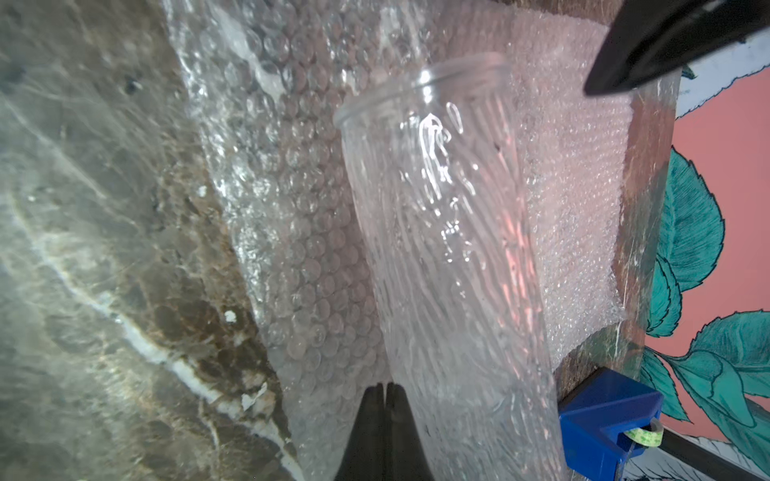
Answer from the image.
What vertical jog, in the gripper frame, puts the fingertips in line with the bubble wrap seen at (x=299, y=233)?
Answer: Up: 3.7 cm
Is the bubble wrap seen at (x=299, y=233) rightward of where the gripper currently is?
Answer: No
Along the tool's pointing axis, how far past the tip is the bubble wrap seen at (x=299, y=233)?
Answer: 5.1 cm
